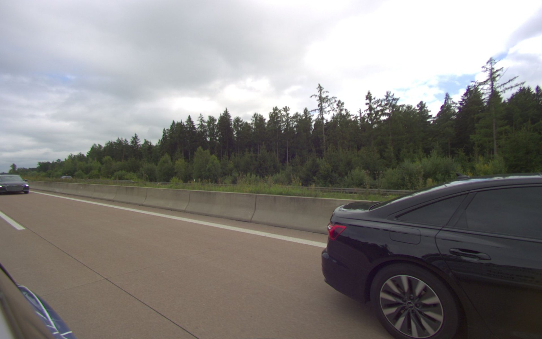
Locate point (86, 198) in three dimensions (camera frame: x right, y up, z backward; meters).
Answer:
(-11.50, -1.83, -17.96)

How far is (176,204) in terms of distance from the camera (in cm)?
1115

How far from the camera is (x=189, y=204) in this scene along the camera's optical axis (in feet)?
34.9

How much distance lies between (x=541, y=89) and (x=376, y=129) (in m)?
45.6

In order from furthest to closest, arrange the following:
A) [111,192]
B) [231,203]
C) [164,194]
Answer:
1. [111,192]
2. [164,194]
3. [231,203]

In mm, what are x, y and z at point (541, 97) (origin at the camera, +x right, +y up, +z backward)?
(74537, 18840, -76317)

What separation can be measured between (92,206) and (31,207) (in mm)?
3037

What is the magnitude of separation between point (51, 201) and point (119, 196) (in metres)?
4.59

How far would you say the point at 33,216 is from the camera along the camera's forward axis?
10184 mm

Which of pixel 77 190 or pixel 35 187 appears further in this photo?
pixel 35 187

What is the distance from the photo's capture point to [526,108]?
227 feet

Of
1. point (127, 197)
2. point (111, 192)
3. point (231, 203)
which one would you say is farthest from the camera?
point (111, 192)

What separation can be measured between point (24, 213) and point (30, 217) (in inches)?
54.1

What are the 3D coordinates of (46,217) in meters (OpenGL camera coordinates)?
(-7.84, -1.69, -10.03)

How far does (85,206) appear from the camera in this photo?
43.5ft

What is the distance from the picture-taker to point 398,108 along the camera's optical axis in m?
74.3

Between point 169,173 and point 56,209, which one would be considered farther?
point 169,173

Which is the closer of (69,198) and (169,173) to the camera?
(69,198)

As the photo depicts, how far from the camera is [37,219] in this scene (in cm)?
934

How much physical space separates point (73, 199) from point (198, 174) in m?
48.5

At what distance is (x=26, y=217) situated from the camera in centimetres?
1000

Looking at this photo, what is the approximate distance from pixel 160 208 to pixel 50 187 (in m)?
19.9

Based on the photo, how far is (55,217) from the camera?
394 inches
